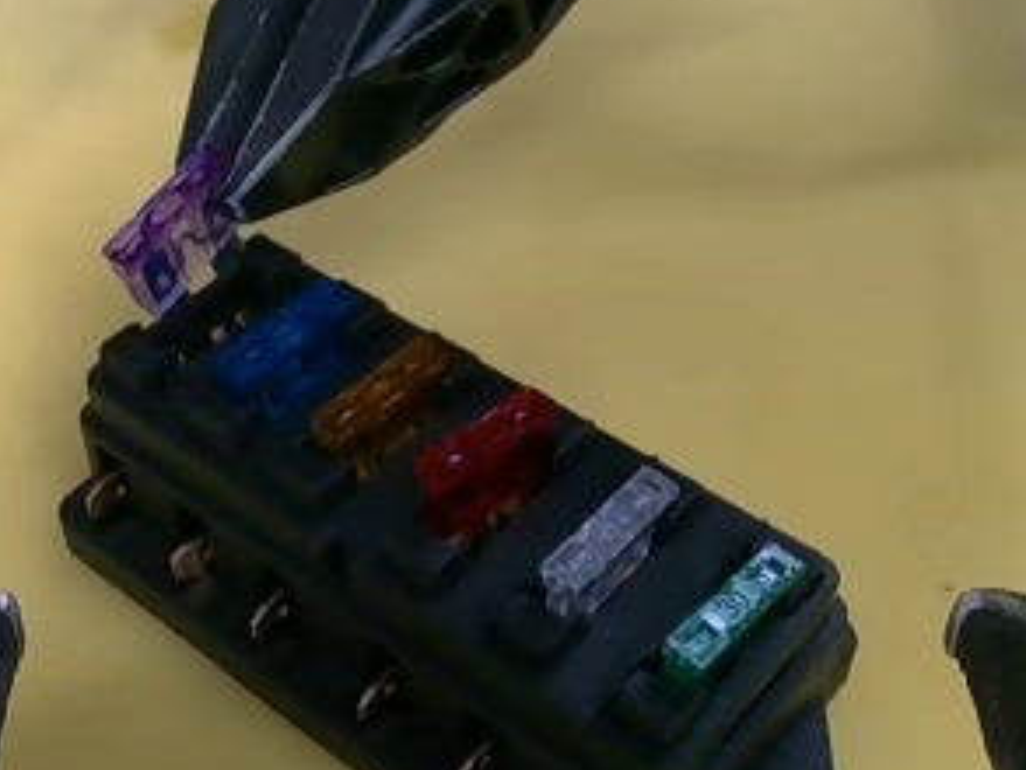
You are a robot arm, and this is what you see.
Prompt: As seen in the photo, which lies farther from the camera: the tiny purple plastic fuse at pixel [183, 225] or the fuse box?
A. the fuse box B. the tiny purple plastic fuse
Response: B

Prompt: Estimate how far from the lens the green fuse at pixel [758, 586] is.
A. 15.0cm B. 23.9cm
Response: A

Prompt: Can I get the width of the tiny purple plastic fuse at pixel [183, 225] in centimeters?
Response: 1.0cm

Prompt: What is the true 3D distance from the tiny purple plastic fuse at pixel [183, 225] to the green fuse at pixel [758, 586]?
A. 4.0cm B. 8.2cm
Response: B

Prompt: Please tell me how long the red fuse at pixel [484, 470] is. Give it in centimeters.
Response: 1.9cm

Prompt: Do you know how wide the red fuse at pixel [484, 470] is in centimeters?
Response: 1.1cm

